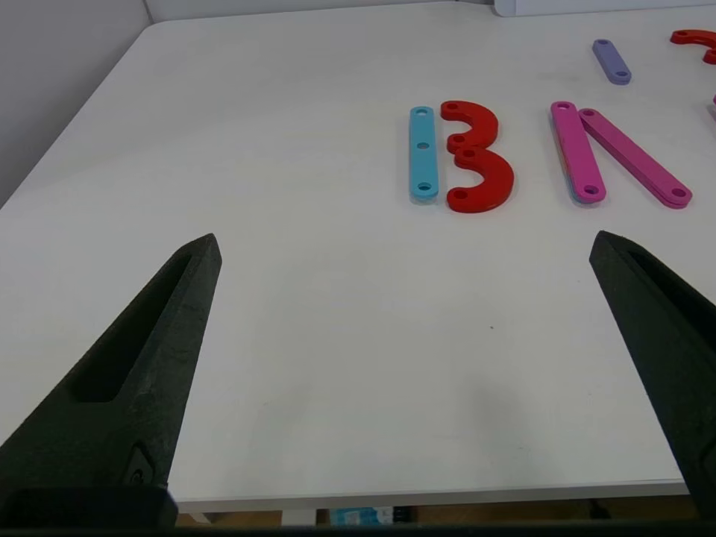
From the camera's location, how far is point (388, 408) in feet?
0.772

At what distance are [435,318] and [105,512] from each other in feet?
0.724

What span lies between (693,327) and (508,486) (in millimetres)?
145

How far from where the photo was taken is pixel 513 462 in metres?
0.212

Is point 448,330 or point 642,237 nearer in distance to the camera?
point 448,330

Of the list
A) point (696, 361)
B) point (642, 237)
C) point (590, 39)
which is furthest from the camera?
point (590, 39)

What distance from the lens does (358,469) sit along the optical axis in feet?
0.710

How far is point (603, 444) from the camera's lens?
213mm

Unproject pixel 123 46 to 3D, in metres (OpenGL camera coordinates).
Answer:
(-0.280, 0.265, -0.578)

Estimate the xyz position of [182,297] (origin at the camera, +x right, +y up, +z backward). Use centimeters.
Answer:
(-3.4, -0.6, -9.6)

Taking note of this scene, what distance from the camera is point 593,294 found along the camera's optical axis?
0.270 meters

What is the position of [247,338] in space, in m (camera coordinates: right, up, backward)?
(-0.062, -0.039, -0.271)

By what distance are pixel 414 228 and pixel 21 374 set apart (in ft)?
0.799

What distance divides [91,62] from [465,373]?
1.728ft

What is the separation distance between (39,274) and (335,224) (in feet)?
0.651

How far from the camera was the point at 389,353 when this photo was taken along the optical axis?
0.256 m

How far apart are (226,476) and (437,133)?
0.295m

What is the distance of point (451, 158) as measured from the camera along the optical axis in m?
0.368

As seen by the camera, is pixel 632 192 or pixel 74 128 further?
pixel 74 128

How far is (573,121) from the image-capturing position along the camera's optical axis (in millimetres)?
366

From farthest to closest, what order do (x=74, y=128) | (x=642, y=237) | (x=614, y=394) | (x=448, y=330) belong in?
1. (x=74, y=128)
2. (x=642, y=237)
3. (x=448, y=330)
4. (x=614, y=394)

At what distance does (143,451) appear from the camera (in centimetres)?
7.9

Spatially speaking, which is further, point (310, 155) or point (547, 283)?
point (310, 155)
